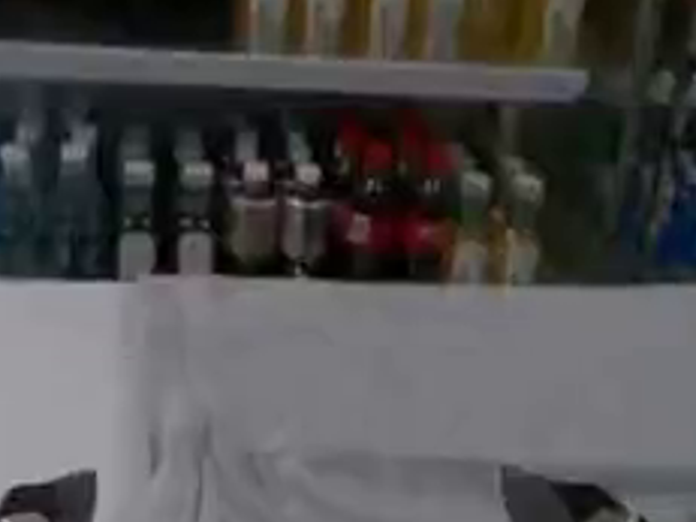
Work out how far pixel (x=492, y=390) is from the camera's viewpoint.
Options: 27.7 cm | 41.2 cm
41.2 cm
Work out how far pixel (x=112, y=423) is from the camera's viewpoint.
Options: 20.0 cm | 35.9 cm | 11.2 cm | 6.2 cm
35.9 cm
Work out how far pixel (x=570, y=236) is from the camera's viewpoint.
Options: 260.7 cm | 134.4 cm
134.4 cm
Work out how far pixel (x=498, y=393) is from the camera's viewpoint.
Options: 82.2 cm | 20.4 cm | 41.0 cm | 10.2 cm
41.0 cm
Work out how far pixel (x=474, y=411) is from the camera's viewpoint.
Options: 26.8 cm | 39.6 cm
39.6 cm
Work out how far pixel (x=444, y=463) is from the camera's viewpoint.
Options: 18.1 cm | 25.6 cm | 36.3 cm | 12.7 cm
36.3 cm
